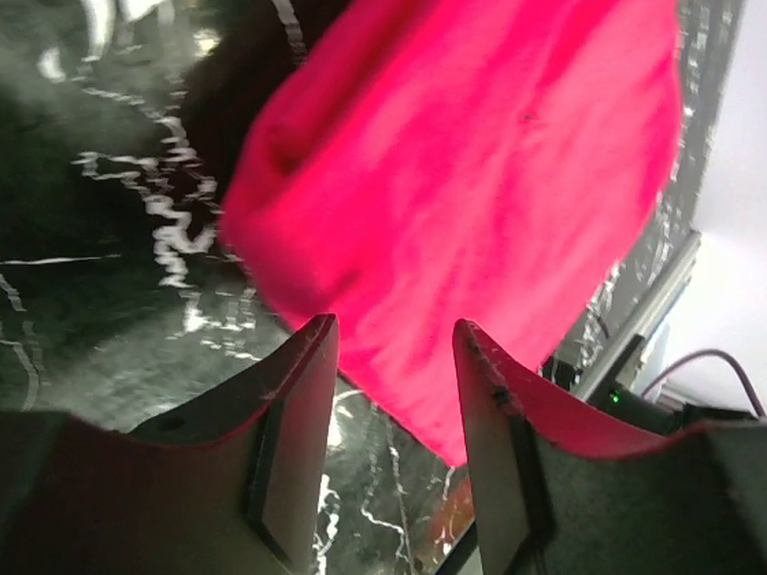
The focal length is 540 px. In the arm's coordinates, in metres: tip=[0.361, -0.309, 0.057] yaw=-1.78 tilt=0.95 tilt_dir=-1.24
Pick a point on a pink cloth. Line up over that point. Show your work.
Pink cloth: pixel (462, 158)
Spot straight below the gripper: (345, 308)
Gap right in the image ≈ 0.050 m
Gap up in the image ≈ 0.037 m
Image right, in the arm's axes = (cos(yaw), sin(yaw)) = (cos(-1.78), sin(-1.78)) = (-0.208, -0.978)
Image up, in the arm's axes = (-sin(yaw), cos(yaw)) = (0.978, -0.208)
Move = gap right × image right + gap up × image up = 0.050 × (-0.208, -0.978) + 0.037 × (0.978, -0.208) = (0.026, -0.057) m
Target = tip + move = (0.361, -0.309) + (0.026, -0.057) = (0.387, -0.366) m
Length of the move = √(0.026² + (-0.057)²) = 0.063 m
Lined up already (within 0.02 m)? 0.063 ≥ 0.02, so no
